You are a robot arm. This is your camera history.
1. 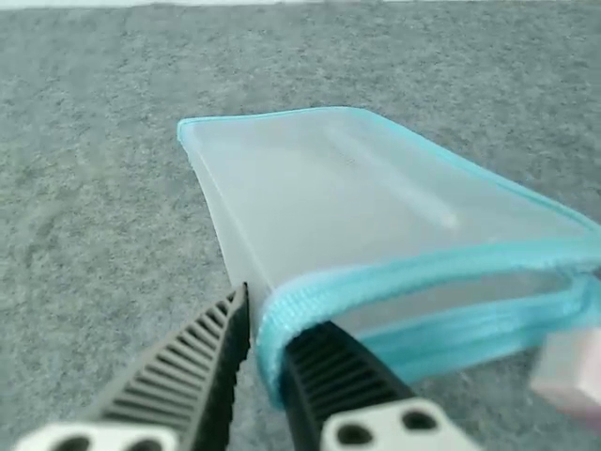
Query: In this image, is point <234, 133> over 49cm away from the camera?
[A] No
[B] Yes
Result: A
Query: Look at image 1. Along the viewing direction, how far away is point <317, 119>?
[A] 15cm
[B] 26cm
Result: B
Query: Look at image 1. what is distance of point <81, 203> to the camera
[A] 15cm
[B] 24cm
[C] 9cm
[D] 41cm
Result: B
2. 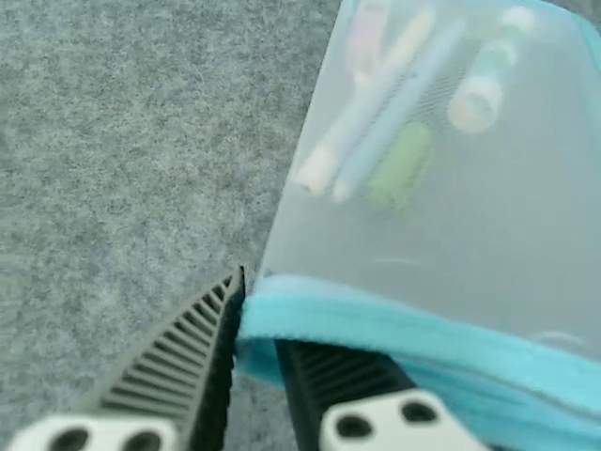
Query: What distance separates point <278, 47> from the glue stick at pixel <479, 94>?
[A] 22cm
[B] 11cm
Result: B
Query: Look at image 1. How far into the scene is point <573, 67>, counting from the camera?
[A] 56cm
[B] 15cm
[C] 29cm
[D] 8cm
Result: C
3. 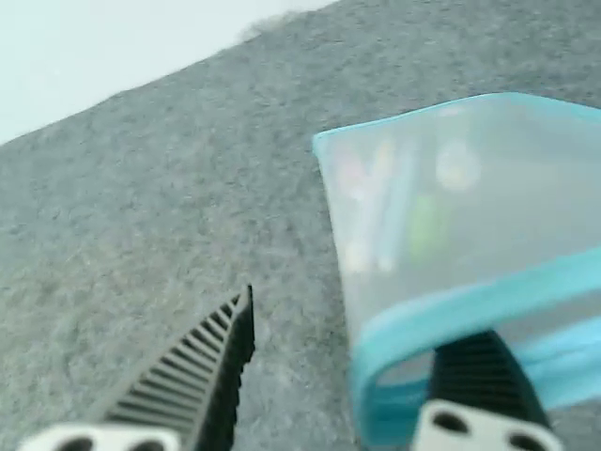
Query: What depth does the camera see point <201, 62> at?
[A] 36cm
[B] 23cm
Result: A
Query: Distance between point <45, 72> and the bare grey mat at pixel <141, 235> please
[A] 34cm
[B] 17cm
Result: B
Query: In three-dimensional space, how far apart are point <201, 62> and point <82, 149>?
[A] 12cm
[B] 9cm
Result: A
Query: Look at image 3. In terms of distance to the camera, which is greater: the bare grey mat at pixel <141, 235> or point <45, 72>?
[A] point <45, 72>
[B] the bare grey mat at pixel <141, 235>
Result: A
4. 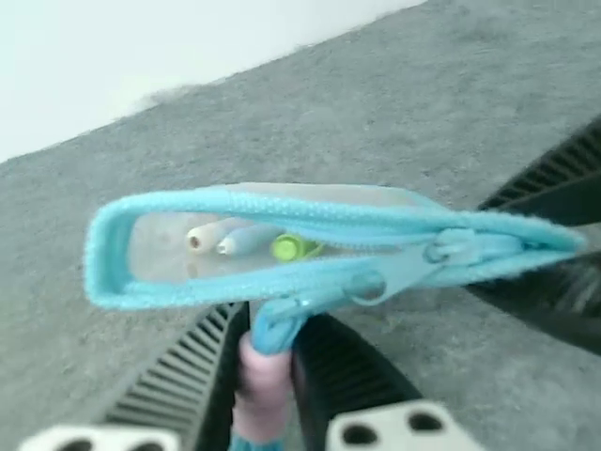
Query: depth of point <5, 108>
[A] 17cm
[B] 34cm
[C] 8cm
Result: B
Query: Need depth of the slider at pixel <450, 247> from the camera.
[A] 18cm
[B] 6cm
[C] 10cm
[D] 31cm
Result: C
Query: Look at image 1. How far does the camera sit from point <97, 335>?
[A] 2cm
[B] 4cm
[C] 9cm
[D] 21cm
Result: D
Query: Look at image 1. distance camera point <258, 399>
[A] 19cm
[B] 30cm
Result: A
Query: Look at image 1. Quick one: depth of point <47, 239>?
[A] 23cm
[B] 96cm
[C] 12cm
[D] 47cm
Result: A
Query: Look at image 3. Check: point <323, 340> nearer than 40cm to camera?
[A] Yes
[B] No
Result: A
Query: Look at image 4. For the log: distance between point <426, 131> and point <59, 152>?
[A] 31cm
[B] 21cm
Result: A
